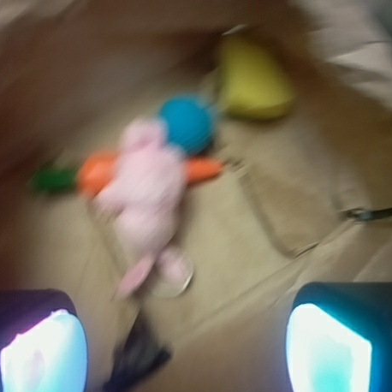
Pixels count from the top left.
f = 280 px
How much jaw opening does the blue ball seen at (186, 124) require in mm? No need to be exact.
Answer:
33 mm.
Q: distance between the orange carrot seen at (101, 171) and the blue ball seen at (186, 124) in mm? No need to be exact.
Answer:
62 mm.
